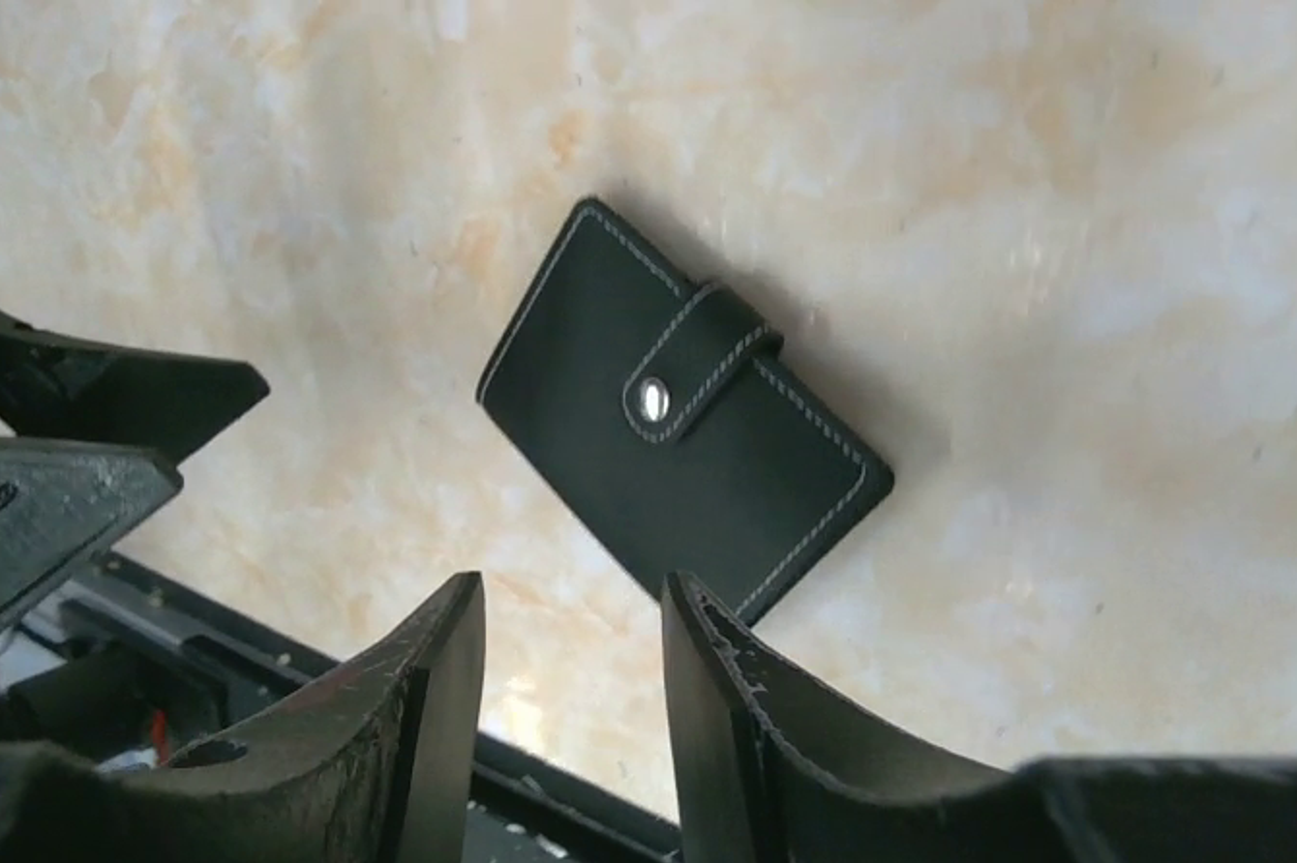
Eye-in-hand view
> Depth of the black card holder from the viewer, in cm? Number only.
20.7
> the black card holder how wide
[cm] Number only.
10.5
